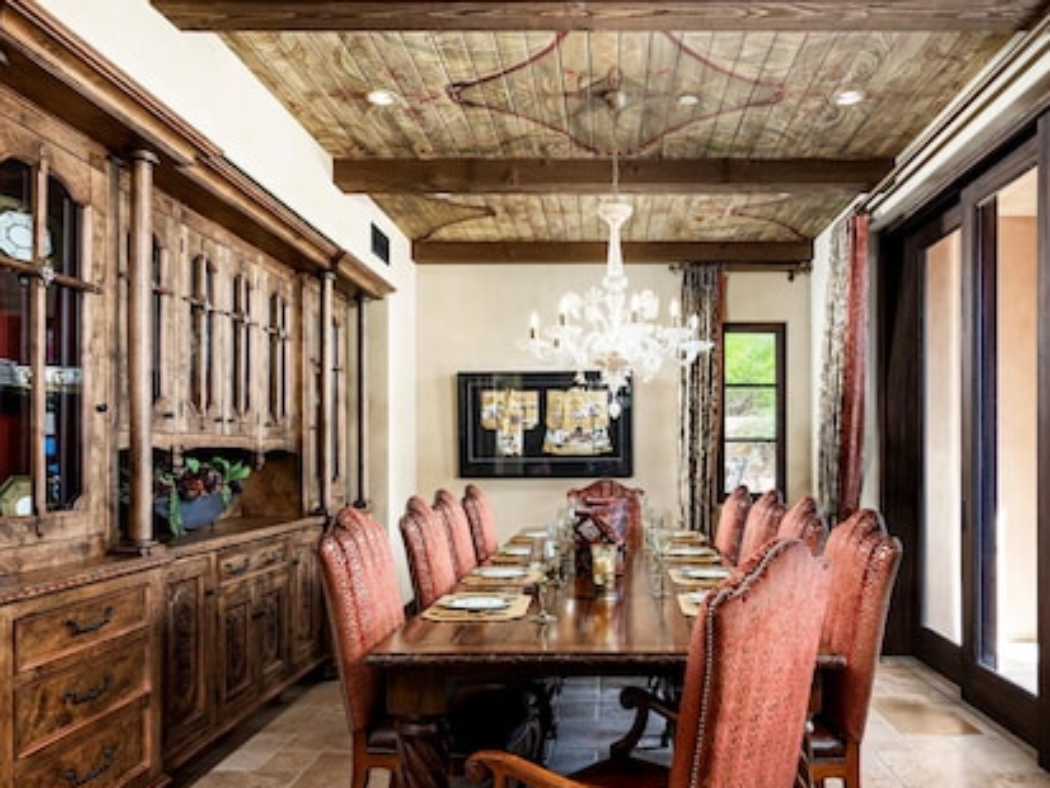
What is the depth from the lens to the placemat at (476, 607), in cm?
257.8
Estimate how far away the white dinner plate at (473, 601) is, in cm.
267.4
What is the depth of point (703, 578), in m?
3.16
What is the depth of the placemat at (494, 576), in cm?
310.9
